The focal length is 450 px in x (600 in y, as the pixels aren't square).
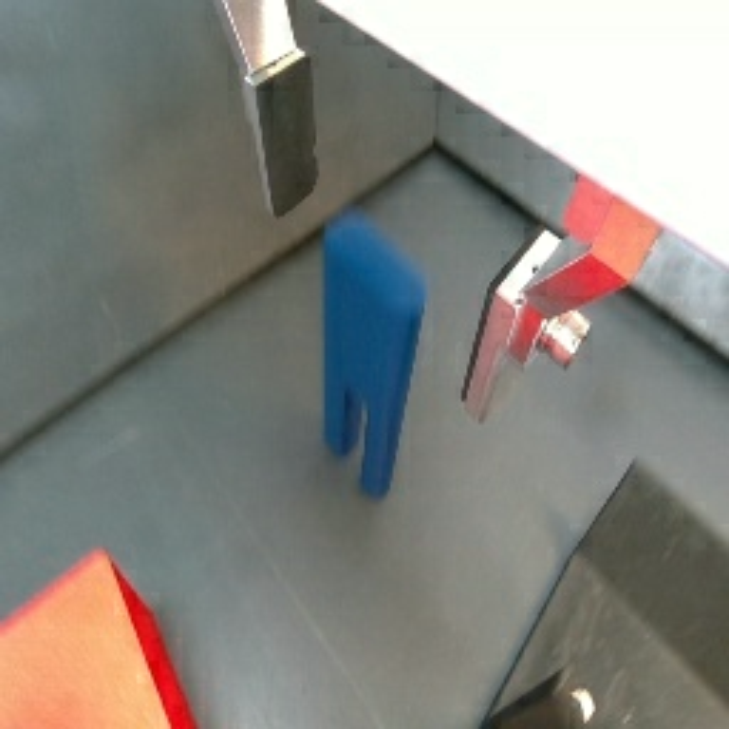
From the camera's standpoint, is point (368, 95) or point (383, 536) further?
point (368, 95)

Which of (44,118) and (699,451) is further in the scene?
(699,451)

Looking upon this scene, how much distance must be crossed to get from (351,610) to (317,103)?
0.761 ft

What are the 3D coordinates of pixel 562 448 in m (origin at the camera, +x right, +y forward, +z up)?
(0.109, 0.234, -0.033)

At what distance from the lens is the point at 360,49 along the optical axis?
1.008 feet

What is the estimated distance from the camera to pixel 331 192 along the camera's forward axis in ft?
0.981

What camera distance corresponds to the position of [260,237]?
0.894 ft

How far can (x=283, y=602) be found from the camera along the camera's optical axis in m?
0.190

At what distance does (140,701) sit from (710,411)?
29.8cm

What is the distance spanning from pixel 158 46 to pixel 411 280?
190mm

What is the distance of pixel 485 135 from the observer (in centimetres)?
33.2

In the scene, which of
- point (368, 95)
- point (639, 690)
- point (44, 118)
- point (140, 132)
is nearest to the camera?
point (639, 690)

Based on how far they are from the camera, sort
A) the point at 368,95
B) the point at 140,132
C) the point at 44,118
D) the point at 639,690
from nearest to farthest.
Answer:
the point at 639,690
the point at 44,118
the point at 140,132
the point at 368,95

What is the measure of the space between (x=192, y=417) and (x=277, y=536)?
6.8cm

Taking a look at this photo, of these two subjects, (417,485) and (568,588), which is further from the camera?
(417,485)

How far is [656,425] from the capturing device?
0.803 feet

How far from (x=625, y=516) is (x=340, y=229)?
153mm

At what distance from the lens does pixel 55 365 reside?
217 millimetres

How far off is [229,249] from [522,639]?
8.46 inches

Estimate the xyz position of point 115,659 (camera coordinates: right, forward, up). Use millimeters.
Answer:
(-72, 131, -66)

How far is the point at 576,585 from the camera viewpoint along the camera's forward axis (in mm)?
193

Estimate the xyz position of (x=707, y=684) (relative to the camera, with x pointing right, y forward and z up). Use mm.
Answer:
(140, 177, -96)

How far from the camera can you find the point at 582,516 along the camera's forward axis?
21.6 cm
